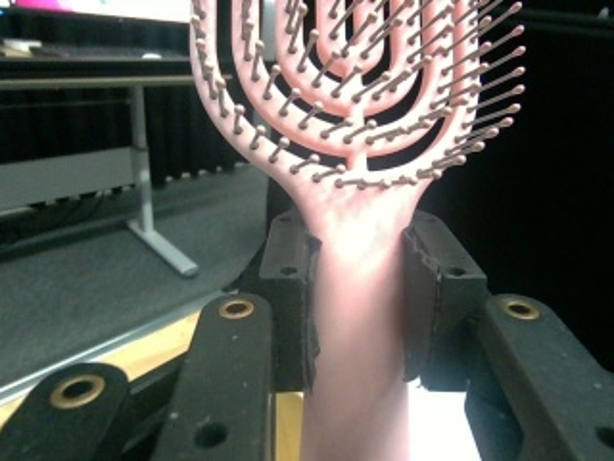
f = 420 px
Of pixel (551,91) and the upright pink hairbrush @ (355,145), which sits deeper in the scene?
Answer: Pixel (551,91).
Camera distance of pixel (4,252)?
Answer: 161.9 cm.
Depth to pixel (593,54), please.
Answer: 84.0 cm.
